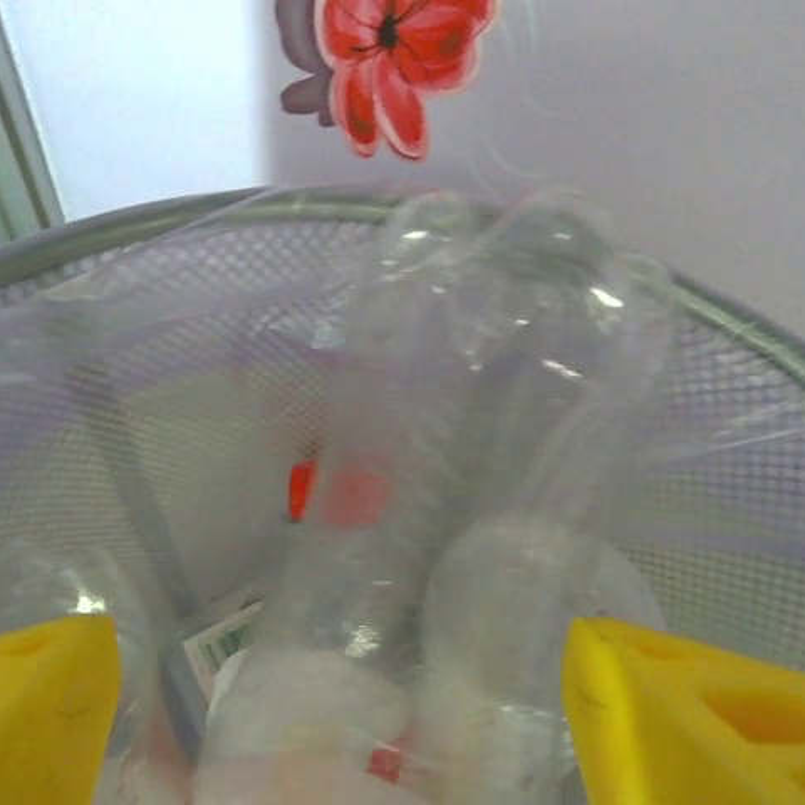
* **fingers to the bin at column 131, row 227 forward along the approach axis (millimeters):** 72
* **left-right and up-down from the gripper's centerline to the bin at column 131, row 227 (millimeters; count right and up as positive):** (-46, 36)
